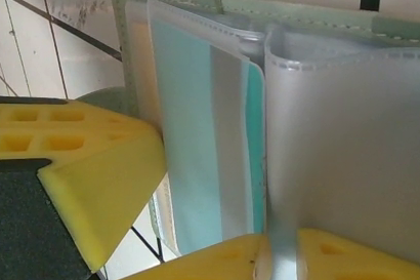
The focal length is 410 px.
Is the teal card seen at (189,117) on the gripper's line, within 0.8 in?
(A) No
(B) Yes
A
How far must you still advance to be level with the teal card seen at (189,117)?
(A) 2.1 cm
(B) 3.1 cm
B
